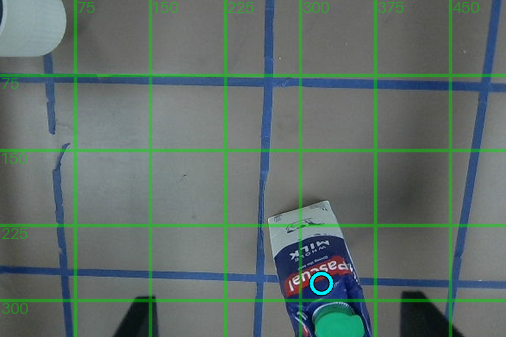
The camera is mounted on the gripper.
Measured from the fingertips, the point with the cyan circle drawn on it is 16 cm away.
